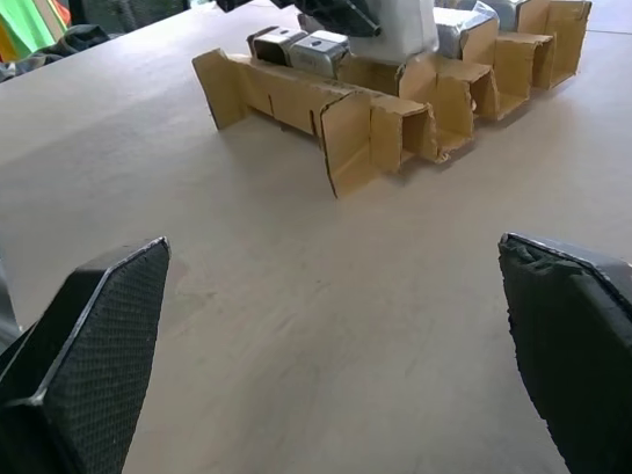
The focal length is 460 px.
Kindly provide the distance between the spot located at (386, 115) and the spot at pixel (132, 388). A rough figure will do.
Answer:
16 cm
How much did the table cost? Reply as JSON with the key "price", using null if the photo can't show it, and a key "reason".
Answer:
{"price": null, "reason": "The photo can't show what the table cost."}
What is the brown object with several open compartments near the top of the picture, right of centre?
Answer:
It is a cardboard divider or holder with several slots.
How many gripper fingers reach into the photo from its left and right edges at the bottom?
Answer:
There are two gripper fingers, one on each side.
